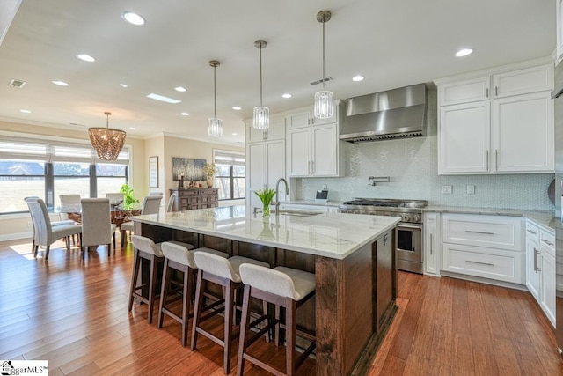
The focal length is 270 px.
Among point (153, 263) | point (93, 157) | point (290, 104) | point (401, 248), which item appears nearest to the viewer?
point (153, 263)

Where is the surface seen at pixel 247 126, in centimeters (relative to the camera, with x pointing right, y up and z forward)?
(-72, 130, 562)

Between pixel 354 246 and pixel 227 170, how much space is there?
8.16m

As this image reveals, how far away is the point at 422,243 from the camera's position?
11.5 feet

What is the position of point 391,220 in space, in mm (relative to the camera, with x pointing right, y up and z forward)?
(985, -293, 2391)

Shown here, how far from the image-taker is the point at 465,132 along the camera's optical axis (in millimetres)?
3414

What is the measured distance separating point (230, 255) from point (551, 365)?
245 centimetres

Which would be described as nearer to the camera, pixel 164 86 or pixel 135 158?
pixel 164 86

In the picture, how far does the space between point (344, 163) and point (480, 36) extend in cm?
244

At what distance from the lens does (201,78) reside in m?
3.49

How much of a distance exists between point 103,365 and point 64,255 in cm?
363

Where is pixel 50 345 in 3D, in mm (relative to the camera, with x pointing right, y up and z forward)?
(-1776, -1211, 2045)

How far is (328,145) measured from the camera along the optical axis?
14.7 feet

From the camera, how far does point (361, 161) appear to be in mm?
4547

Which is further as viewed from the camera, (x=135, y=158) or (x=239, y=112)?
(x=135, y=158)

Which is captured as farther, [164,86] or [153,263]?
[164,86]

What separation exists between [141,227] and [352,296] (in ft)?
7.42

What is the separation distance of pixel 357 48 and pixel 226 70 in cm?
153

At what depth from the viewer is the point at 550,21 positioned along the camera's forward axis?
227cm

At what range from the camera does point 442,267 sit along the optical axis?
11.2ft

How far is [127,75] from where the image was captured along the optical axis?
11.0ft

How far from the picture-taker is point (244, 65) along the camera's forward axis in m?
3.10

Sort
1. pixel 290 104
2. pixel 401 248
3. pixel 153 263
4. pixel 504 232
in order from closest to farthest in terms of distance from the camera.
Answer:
pixel 153 263 < pixel 504 232 < pixel 401 248 < pixel 290 104
